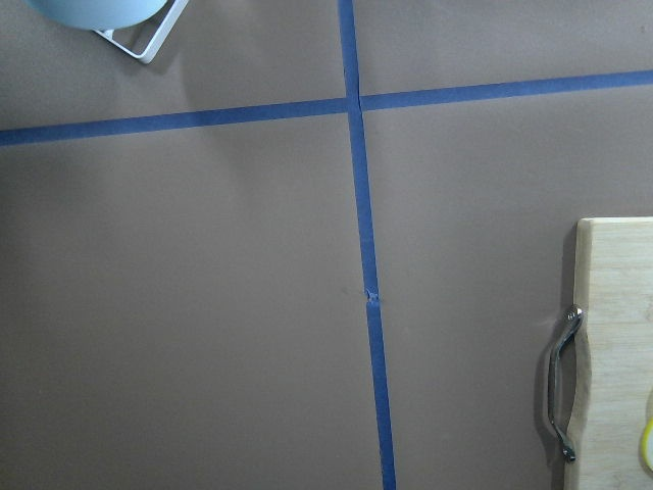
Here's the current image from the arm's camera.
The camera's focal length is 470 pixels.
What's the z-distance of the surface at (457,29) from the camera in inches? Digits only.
12.6
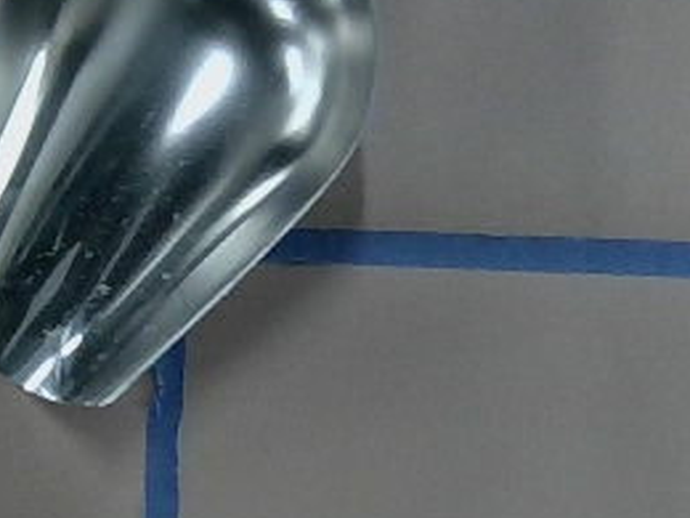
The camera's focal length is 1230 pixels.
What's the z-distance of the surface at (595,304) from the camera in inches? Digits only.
14.0
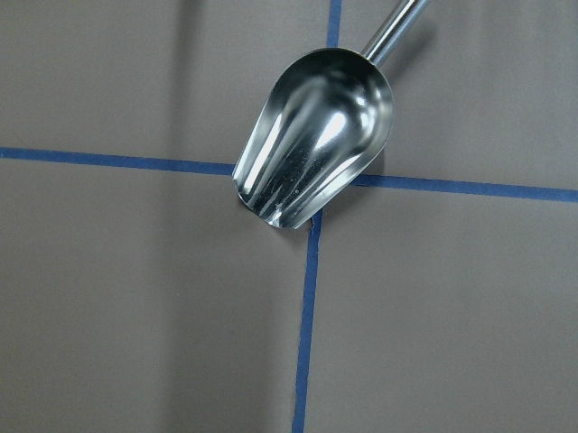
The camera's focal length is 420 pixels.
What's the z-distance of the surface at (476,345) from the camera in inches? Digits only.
13.5
